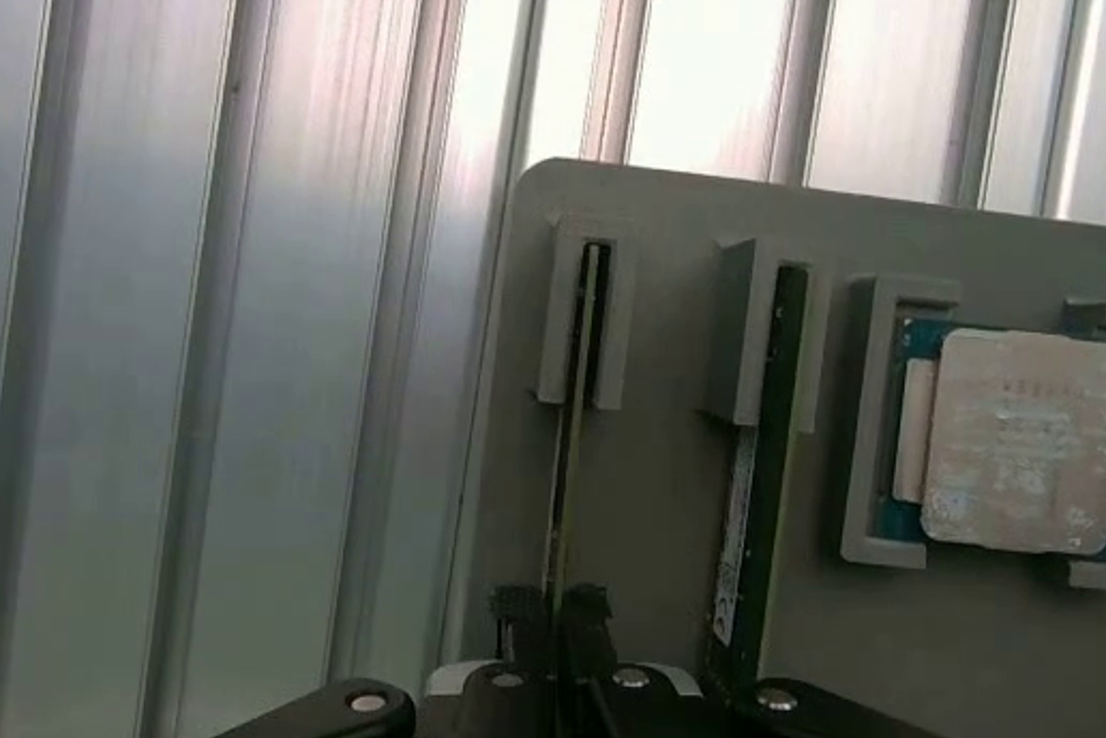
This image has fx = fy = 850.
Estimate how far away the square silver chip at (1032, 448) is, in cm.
16.5
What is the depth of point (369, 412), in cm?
18.6
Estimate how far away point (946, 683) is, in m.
0.176
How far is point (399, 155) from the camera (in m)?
0.184
